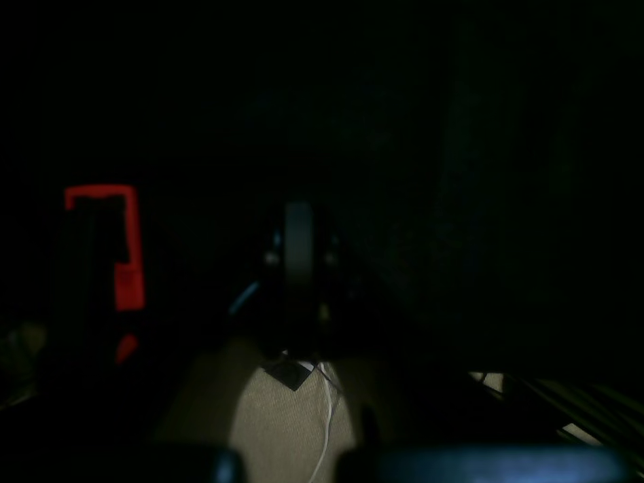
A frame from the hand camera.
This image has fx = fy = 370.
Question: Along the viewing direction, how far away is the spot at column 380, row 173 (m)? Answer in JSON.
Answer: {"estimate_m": 0.171}

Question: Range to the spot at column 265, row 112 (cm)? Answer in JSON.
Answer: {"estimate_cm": 16.6}

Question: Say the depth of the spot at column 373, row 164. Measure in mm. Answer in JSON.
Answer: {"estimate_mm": 171}

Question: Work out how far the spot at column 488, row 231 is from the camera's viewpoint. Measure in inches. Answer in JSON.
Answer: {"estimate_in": 6.9}

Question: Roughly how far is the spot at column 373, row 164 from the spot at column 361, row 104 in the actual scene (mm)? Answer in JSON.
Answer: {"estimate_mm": 27}

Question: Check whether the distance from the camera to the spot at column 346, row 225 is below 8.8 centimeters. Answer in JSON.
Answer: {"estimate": false}

